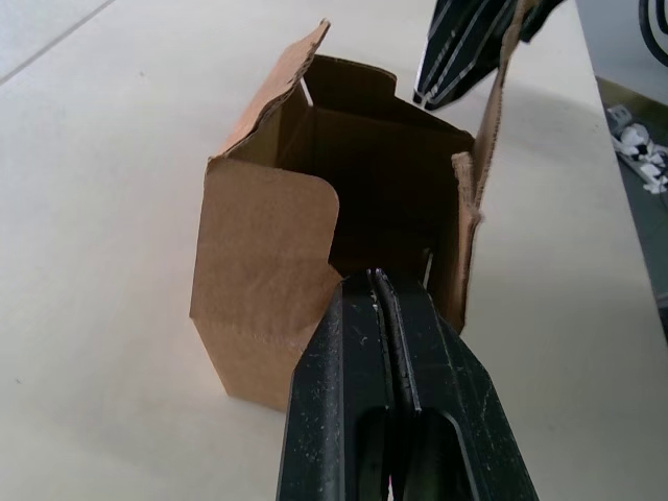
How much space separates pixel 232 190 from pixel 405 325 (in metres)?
0.050

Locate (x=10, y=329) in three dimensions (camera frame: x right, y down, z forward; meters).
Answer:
(-0.120, 0.029, 0.150)

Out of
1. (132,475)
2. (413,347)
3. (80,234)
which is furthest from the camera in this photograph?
(80,234)

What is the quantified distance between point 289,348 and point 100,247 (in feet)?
0.390

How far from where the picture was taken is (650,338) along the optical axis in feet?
0.657

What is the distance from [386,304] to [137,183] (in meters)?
0.166

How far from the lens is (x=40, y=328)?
0.152 meters

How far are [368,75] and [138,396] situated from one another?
0.456ft

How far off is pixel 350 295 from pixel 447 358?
0.025 meters

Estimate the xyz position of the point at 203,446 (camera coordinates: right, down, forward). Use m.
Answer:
(-0.044, 0.066, 0.137)

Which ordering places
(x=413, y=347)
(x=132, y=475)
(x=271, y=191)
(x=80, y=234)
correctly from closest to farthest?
(x=413, y=347) < (x=271, y=191) < (x=132, y=475) < (x=80, y=234)

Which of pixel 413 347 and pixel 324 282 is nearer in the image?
pixel 413 347

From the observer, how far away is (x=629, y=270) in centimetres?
23.0

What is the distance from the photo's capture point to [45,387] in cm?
14.0

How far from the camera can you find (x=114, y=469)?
129 mm

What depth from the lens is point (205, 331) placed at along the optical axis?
0.352 feet

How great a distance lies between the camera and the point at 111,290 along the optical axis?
0.165m

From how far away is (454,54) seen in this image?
123 mm

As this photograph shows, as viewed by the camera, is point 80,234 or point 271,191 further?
point 80,234

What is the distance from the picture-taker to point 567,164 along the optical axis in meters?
0.288

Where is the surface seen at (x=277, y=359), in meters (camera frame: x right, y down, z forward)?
(-0.015, 0.029, 0.109)

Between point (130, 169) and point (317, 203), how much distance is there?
0.150m
